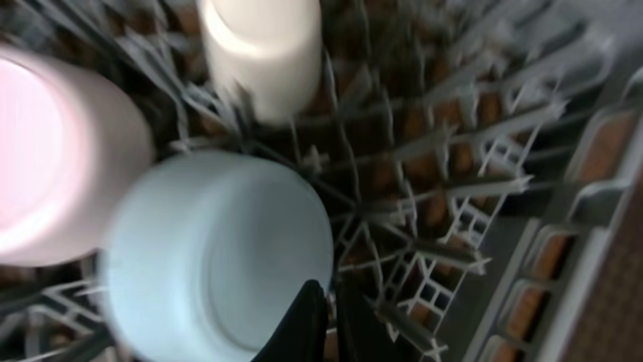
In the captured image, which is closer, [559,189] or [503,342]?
[503,342]

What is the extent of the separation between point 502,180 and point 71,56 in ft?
0.994

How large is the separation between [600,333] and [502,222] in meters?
0.154

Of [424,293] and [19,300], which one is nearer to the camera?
[19,300]

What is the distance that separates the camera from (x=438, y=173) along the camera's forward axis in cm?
26.6

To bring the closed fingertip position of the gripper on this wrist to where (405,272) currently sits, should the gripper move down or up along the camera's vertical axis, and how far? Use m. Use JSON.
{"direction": "down", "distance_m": 0.036}

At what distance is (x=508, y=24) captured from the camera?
0.278 m

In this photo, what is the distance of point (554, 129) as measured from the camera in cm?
26.6

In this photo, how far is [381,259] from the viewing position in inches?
9.61

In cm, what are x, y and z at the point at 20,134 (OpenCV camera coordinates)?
(-13.4, -2.1, 14.3)

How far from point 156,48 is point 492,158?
273 millimetres

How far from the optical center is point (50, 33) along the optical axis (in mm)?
223

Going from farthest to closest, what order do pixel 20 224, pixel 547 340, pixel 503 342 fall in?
pixel 503 342
pixel 547 340
pixel 20 224

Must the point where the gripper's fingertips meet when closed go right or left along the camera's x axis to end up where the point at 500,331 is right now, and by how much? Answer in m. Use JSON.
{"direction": "right", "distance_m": 0.113}

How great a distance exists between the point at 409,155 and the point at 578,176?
0.116 metres

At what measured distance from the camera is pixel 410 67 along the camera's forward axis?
0.266 m

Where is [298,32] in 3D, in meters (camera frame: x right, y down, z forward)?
(-0.012, -0.072, 0.157)

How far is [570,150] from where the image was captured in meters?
0.240

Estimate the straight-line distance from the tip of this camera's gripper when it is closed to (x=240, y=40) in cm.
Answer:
12.4

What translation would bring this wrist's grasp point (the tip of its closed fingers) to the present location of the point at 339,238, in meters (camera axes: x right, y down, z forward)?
(0.012, 0.009, 0.149)

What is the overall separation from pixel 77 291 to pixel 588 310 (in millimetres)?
411

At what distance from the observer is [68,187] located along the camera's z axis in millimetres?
147

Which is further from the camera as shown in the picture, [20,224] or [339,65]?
[339,65]

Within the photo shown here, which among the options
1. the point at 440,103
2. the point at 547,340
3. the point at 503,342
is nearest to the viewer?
the point at 547,340

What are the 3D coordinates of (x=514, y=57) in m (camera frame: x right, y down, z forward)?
(0.171, -0.111, 0.290)

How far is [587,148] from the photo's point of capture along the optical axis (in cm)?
22.8

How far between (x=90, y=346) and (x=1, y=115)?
139 mm
